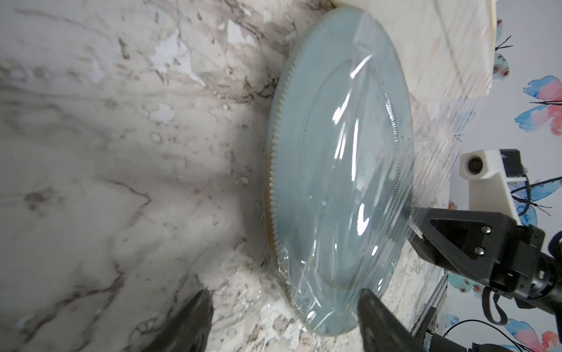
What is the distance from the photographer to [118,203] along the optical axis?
0.241 ft

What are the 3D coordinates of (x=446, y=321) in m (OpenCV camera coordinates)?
(0.516, 0.423, 0.630)

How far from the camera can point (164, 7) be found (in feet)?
0.267

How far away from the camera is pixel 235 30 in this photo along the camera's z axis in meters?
0.102

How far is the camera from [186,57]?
0.286 ft

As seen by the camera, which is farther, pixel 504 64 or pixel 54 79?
pixel 504 64

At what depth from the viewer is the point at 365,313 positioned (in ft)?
0.250

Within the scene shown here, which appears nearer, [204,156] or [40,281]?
[40,281]

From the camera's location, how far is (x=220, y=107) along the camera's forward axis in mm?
98

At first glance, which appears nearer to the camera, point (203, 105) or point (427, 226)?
point (203, 105)

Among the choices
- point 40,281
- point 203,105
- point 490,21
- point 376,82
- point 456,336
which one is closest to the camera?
point 40,281

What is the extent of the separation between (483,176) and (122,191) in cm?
30.9

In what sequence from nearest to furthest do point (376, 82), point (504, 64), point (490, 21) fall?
1. point (376, 82)
2. point (490, 21)
3. point (504, 64)

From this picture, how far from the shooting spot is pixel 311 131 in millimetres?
110

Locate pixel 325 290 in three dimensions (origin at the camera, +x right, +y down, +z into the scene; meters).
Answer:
(0.028, 0.068, 0.129)

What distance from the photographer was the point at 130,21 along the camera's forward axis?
7.4 centimetres

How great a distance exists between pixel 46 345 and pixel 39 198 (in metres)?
0.042

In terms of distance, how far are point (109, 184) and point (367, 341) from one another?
0.337ft

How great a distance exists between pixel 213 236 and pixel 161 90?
2.45 inches

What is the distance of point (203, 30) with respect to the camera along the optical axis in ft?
0.300

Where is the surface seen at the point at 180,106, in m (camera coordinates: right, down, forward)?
(-0.042, -0.027, 0.086)

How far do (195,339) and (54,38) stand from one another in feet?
0.340
